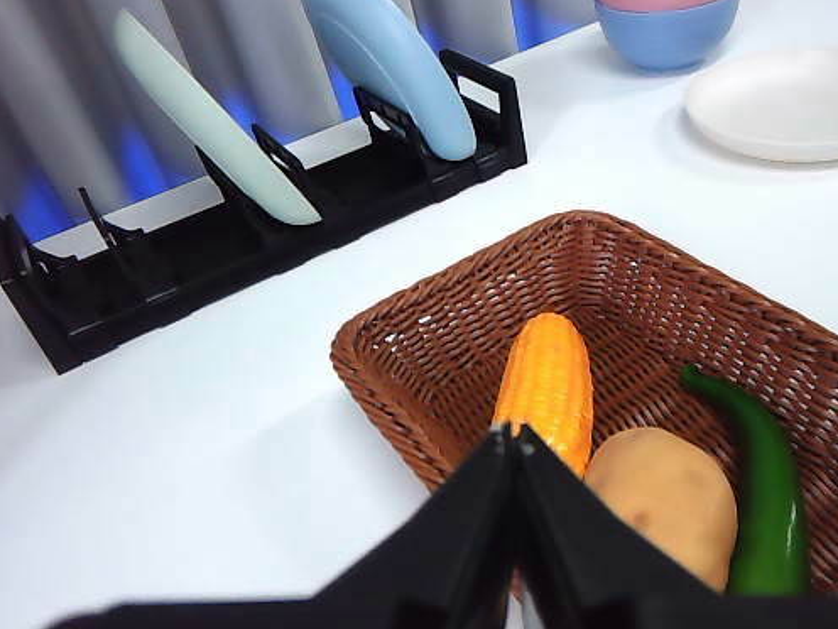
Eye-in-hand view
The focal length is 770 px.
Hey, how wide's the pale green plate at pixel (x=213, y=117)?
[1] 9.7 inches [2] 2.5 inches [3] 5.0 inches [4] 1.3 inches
4
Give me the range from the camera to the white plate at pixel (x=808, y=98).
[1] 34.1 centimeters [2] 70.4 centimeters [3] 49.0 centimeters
2
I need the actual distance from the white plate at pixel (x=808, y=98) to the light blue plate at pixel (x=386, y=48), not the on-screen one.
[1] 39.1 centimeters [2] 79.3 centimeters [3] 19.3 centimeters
1
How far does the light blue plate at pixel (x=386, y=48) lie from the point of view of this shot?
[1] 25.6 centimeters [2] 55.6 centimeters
2
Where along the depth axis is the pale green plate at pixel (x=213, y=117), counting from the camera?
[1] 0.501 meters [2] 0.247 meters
1
